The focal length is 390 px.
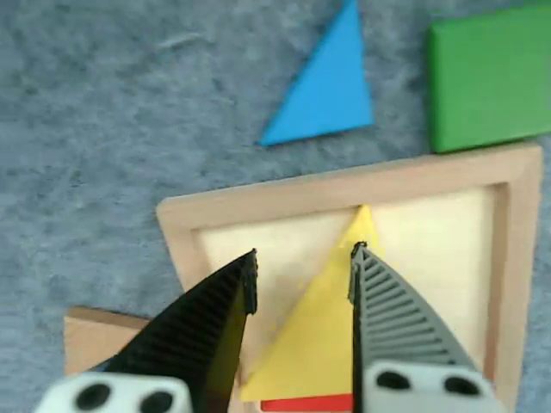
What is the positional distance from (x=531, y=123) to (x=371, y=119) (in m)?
0.045

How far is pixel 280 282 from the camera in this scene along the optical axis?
14.6 centimetres

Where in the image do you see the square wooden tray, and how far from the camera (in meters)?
(344,184), 0.122 meters

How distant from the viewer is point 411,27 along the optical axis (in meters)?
0.110

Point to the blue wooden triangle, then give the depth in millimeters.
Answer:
(327,82), 109 millimeters

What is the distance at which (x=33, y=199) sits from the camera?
0.136 metres

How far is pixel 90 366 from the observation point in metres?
0.157

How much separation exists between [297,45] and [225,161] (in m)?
0.042

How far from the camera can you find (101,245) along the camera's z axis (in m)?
0.144

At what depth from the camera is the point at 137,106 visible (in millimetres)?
122

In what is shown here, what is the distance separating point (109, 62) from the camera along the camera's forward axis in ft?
0.382

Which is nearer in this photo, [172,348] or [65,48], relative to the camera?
[172,348]

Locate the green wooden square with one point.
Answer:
(491,77)

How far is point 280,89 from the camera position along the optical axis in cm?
11.9

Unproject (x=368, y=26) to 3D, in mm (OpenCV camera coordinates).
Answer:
(26, -51, 110)

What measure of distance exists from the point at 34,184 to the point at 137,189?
3.5 centimetres

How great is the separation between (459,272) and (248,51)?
10.5 centimetres

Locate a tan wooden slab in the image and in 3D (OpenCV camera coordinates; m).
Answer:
(95, 336), at (-0.070, 0.050, 0.152)

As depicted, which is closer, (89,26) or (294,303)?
(89,26)

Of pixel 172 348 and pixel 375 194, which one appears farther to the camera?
pixel 375 194

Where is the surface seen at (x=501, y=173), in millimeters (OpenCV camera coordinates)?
(69, -10, 119)

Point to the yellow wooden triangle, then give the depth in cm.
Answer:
(323, 340), 14.8 cm
